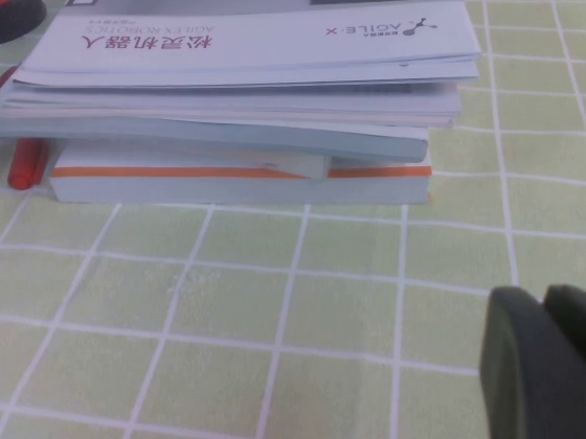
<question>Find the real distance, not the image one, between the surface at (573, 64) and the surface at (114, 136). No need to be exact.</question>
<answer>distance from the surface at (573, 64) to the surface at (114, 136) is roughly 11 inches</answer>
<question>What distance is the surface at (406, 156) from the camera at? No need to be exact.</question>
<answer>The picture puts the surface at (406, 156) at a depth of 11 inches.</answer>
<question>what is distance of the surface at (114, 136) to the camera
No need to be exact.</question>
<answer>From where the picture was taken, the surface at (114, 136) is about 12 inches away.</answer>
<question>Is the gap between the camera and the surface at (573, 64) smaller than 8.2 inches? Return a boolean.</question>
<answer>false</answer>
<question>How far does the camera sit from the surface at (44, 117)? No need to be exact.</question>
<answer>Along the camera's viewing axis, the surface at (44, 117) is 12 inches out.</answer>
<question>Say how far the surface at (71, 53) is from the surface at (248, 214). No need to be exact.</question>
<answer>distance from the surface at (71, 53) to the surface at (248, 214) is roughly 4 inches</answer>
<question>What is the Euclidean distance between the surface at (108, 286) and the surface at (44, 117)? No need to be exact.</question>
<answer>A straight line from the surface at (108, 286) to the surface at (44, 117) would be 3 inches long.</answer>
